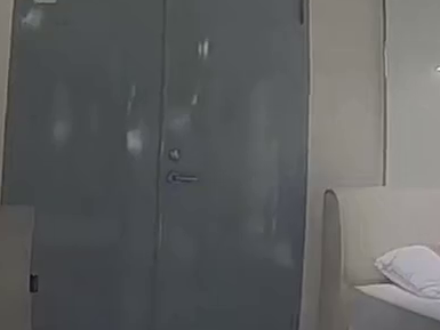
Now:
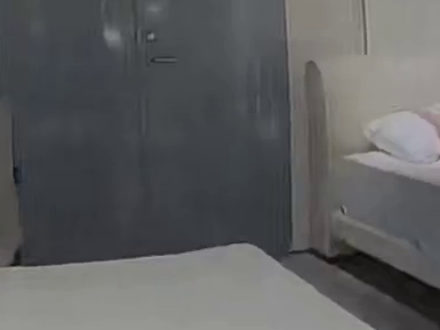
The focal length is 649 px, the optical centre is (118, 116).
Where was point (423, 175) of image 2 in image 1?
[433, 311]
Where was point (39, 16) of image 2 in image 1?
[66, 123]
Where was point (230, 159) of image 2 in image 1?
[241, 280]
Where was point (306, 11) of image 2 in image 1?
[329, 140]
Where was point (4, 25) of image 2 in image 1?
[30, 128]
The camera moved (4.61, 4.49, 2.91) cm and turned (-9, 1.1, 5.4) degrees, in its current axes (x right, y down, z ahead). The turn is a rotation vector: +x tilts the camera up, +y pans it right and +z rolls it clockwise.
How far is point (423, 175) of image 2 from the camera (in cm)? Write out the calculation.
In image 1: (433, 311)
Lens distortion: too large to triangulate
Depth ≈ 227.6 cm
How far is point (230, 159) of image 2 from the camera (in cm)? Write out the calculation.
In image 1: (241, 280)
Lens distortion: too large to triangulate
Depth ≈ 307.3 cm
